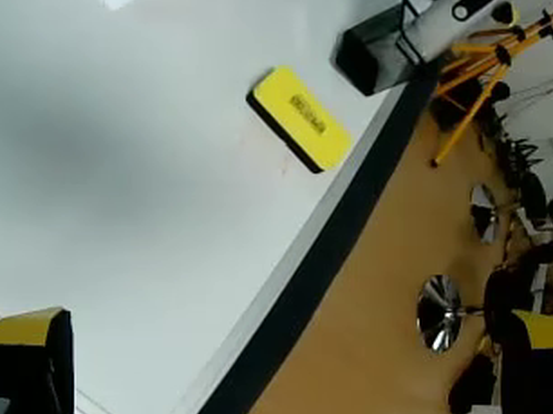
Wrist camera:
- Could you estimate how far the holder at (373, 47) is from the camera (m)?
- The holder at (373, 47) sits about 0.433 meters away.
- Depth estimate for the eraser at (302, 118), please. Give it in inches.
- 14.6 inches from the camera.
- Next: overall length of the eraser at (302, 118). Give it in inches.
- I'd put the eraser at (302, 118) at 4.5 inches.
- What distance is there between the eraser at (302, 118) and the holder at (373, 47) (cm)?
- Somewhere around 14.1 centimeters.
